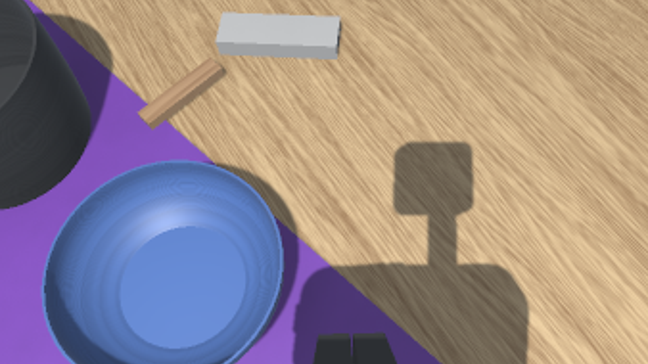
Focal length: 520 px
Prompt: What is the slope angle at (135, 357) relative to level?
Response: 33°.

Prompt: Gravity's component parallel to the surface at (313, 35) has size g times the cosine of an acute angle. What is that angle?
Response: 89°.

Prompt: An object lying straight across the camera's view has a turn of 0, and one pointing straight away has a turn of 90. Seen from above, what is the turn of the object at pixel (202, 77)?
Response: 44°.

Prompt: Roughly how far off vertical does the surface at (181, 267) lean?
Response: 90°.

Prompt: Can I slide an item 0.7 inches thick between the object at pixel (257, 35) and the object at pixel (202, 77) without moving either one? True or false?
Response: False.

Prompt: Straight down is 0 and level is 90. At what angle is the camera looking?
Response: 28°.

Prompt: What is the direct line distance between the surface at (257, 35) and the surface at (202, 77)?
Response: 2.0 inches.

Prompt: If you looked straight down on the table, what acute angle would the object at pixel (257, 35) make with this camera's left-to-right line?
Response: 6°.

